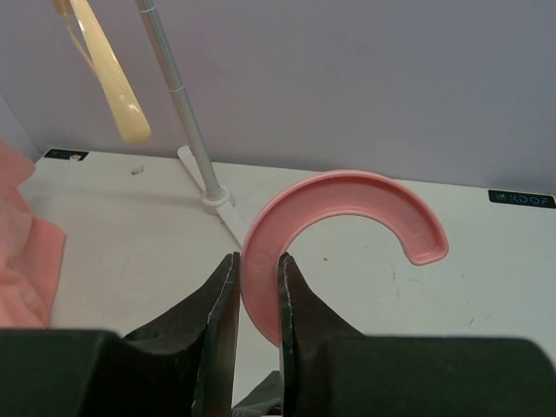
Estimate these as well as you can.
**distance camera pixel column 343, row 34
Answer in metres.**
0.604 m

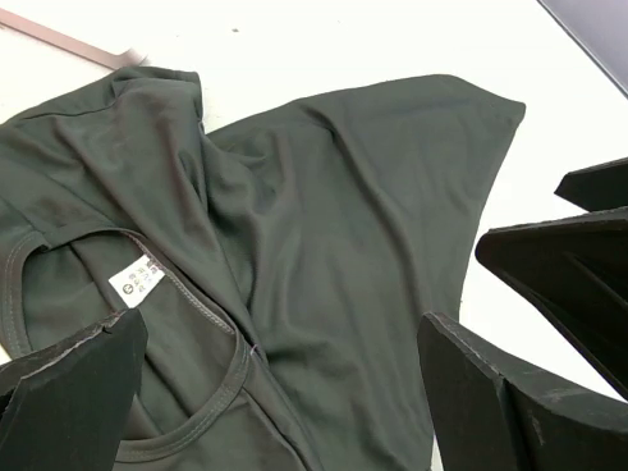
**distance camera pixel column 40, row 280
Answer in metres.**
0.326 m

